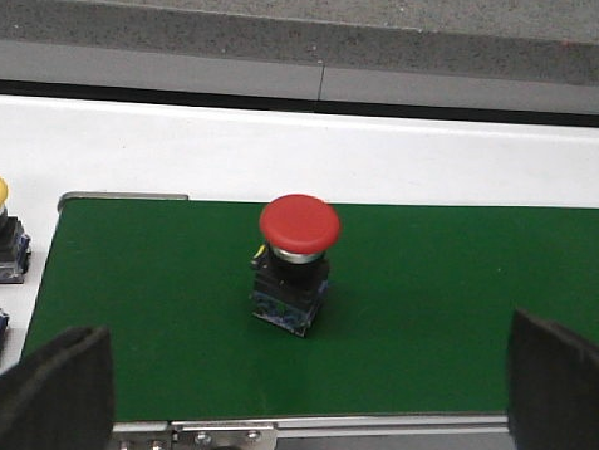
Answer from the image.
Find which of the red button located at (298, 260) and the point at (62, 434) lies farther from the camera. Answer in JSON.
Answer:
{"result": "red button located at (298, 260)"}
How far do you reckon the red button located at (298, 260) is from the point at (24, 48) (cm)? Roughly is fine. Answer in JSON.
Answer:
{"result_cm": 37}
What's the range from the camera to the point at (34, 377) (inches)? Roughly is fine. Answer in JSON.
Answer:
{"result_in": 3}
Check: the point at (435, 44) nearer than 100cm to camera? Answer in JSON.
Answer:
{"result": true}
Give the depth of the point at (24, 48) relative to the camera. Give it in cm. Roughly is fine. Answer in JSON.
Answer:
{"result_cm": 53}
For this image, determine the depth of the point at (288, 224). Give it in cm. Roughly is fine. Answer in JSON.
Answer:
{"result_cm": 29}
